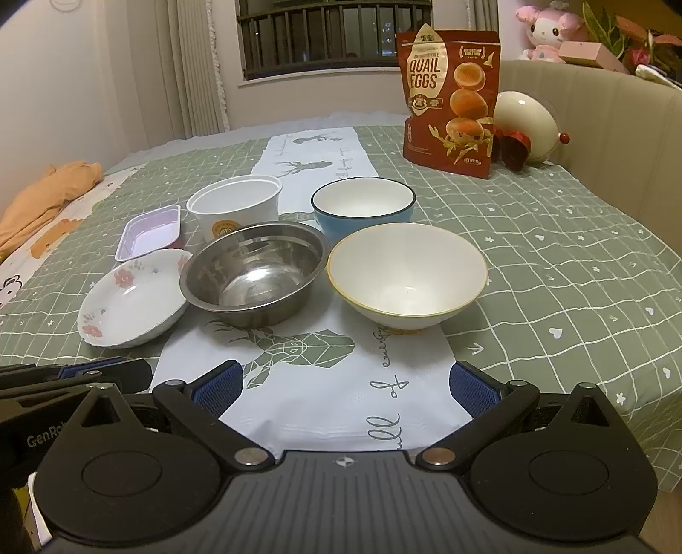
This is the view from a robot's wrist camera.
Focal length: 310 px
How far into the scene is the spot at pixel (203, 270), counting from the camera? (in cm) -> 35.1 cm, roughly.
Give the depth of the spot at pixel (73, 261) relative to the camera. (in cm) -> About 48.4 cm from the camera.
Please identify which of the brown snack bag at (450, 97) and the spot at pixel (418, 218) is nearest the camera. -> The spot at pixel (418, 218) is closest.
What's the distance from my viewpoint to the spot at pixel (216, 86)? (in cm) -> Looks like 185.1 cm.
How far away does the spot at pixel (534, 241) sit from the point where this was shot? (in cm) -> Close to 41.5 cm.
